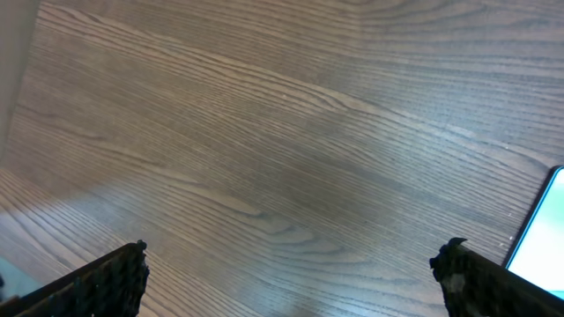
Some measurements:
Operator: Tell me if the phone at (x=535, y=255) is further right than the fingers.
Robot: Yes.
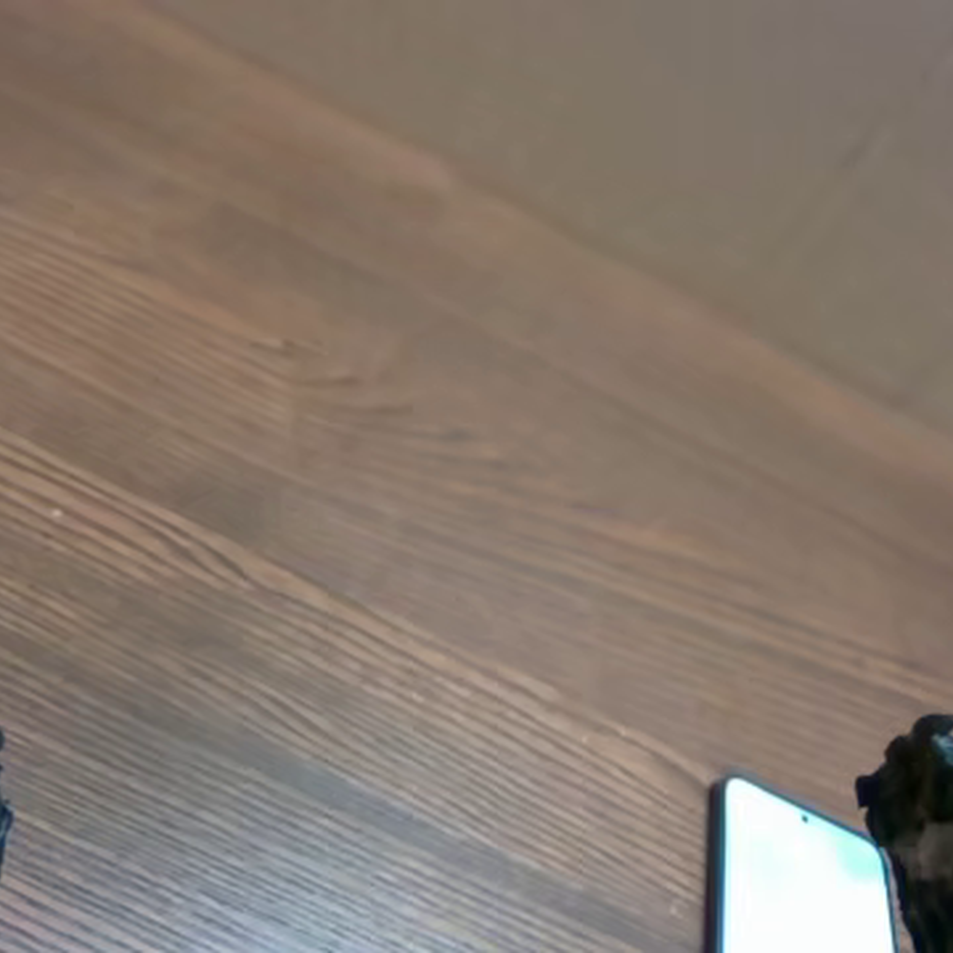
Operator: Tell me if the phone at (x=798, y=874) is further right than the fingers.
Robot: Yes.
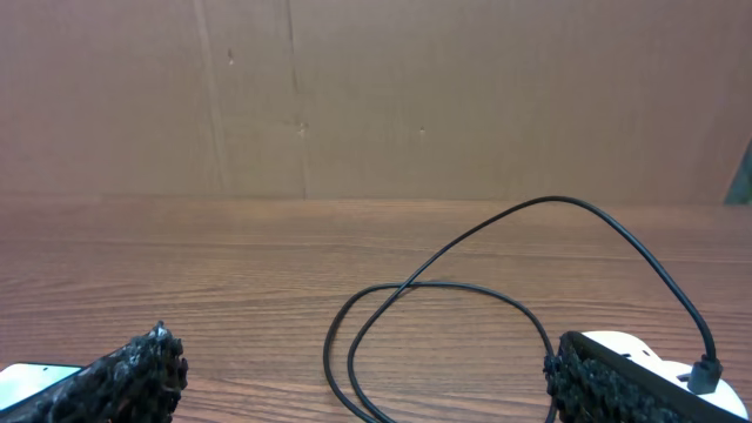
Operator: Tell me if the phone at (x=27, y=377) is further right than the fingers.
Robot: No.
